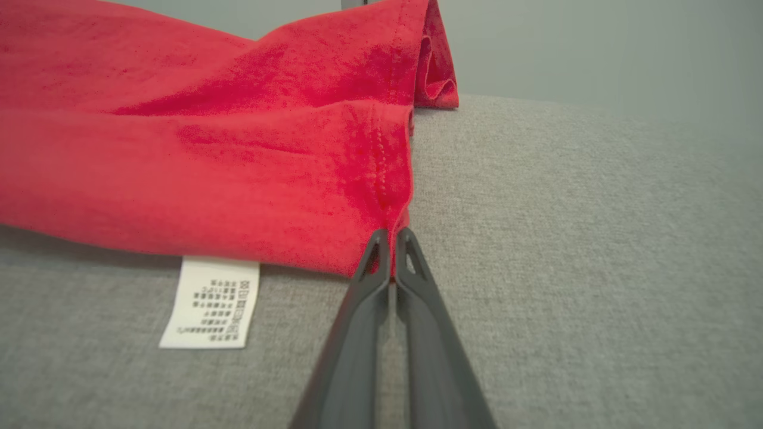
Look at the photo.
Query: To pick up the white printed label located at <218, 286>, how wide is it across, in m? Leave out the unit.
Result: 0.027
